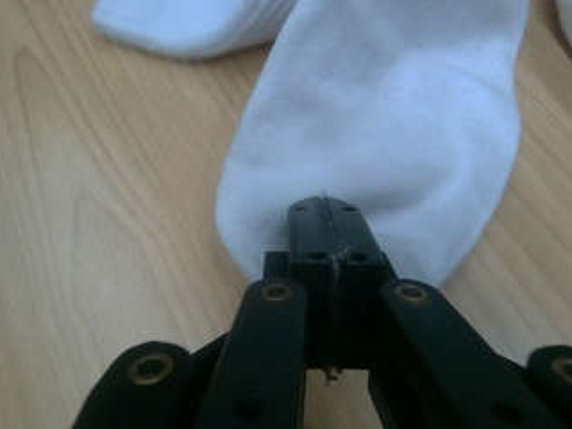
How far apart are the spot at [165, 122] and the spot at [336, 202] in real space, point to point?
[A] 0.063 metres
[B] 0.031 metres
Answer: A
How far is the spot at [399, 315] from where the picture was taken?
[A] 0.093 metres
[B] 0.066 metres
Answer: B
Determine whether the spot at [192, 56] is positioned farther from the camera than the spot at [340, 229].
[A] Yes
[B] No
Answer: A
